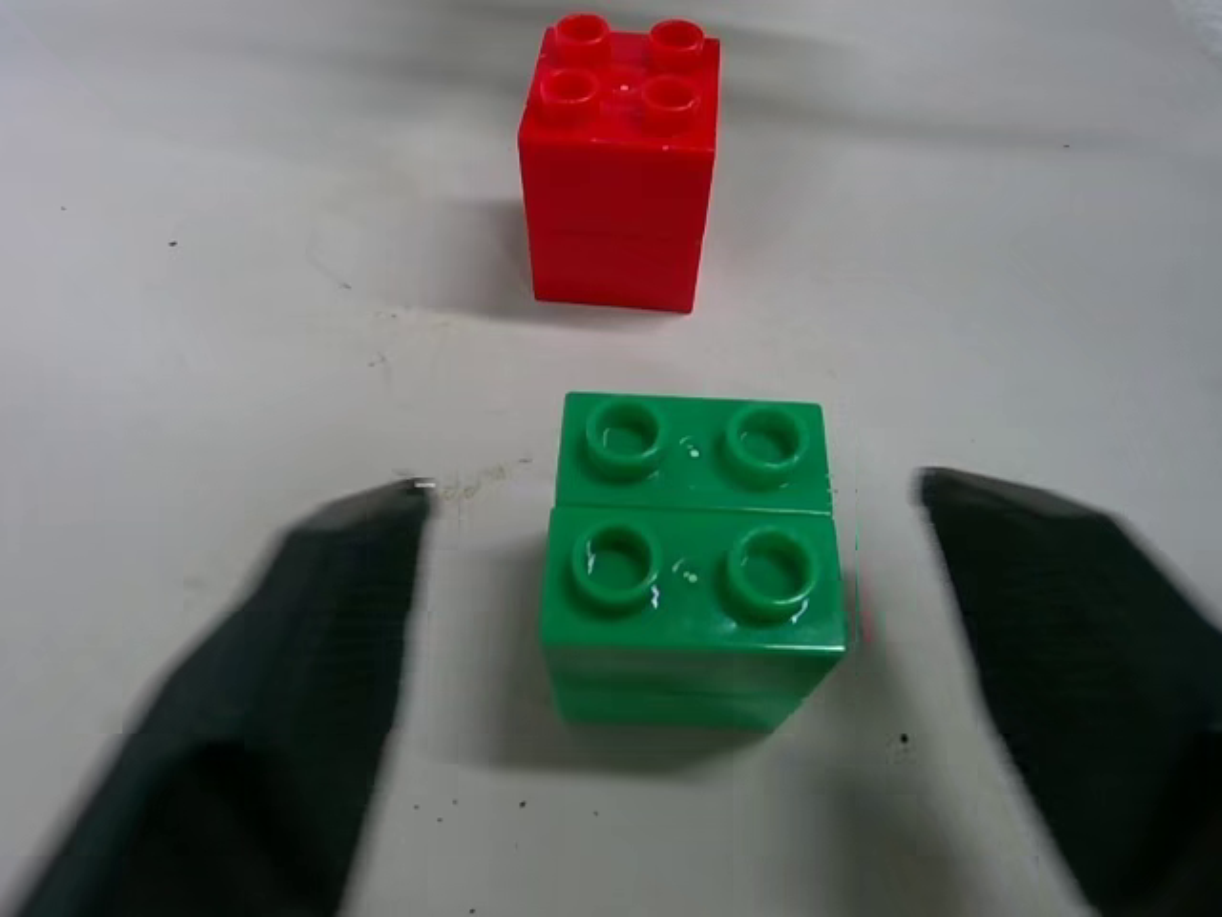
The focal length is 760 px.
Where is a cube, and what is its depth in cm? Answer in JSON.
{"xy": [692, 556], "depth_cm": 8.2}
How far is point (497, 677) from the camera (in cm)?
9.8
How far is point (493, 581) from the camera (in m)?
0.105
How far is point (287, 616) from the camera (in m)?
0.064
